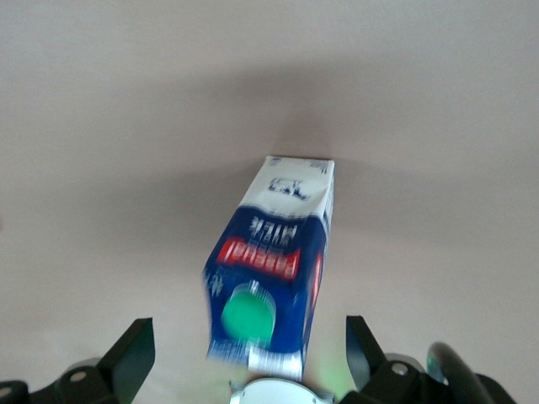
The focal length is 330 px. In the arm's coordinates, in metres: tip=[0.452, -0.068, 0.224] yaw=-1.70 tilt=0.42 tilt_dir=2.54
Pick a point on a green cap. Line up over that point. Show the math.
Green cap: at (248, 317)
Spot straight below the gripper: (270, 256)
Error right in the image ~ -0.007 m
Error up in the image ~ -0.021 m
Image right, in the arm's axes = (cos(yaw), sin(yaw)) = (cos(-1.70), sin(-1.70)) = (-0.129, -0.992)
Image up, in the arm's axes = (-sin(yaw), cos(yaw)) = (0.992, -0.129)
Move = error right * image right + error up * image up = -0.007 * (-0.129, -0.992) + (-0.021) * (0.992, -0.129) = (-0.020, 0.010) m
Target = tip + move = (0.452, -0.068) + (-0.020, 0.010) = (0.432, -0.058) m
Distance to move = sqrt((-0.020)**2 + 0.010**2) = 0.022 m
Lined up to begin with (within 0.02 m)? 0.022 >= 0.02, so no
